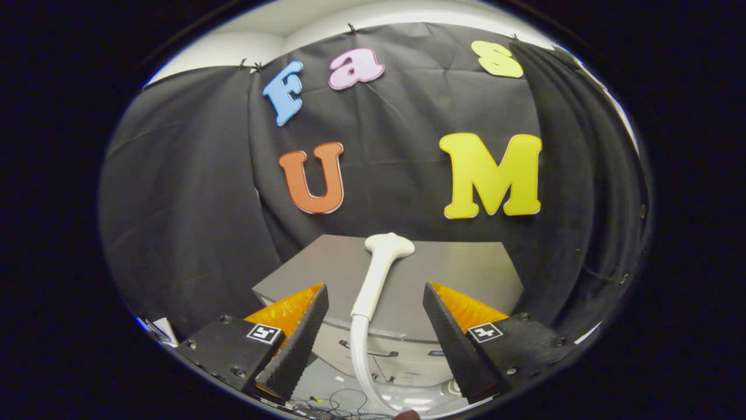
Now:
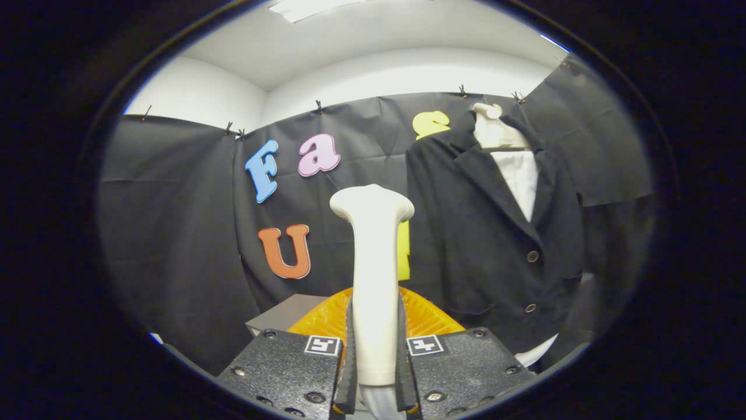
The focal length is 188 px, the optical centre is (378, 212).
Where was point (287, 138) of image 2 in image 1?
[313, 58]
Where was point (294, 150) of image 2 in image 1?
[322, 66]
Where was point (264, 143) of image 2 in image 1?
[285, 66]
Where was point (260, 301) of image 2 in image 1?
[280, 247]
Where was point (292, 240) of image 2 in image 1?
[321, 162]
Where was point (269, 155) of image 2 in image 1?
[292, 75]
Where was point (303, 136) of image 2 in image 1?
[334, 53]
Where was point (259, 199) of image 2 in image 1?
[279, 122]
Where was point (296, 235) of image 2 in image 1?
[326, 157]
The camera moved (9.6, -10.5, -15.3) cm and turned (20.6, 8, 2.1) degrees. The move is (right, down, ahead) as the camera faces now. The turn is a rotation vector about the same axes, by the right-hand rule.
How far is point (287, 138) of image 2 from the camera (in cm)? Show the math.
In image 1: (313, 58)
Lens distortion: too large to triangulate
Depth by eye ~ 82.5 cm
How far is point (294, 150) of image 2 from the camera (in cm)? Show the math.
In image 1: (322, 66)
Lens distortion: too large to triangulate
Depth by eye ~ 81.7 cm
